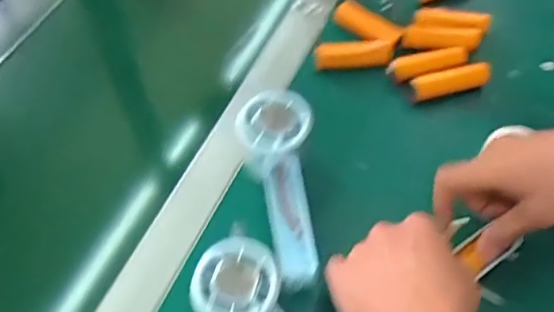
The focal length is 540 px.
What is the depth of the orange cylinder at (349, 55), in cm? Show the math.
Opposite edges: (313, 58), (394, 52)
Physical span ≈ 7.8 cm
Span in pixels = √((394 − 313)² + (58 − 52)²) = 81 px
Depth = focal length × physical span / span in pixels = 540 × 7.8 / 81 = 52.0 cm
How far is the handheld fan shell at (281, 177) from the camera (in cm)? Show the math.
Opposite edges: (279, 89), (287, 288)
Physical span ≈ 15.2 cm
Span in pixels = √((287 − 279)² + (288 − 89)²) = 199 px
Depth = focal length × physical span / span in pixels = 540 × 15.2 / 199 = 41.2 cm
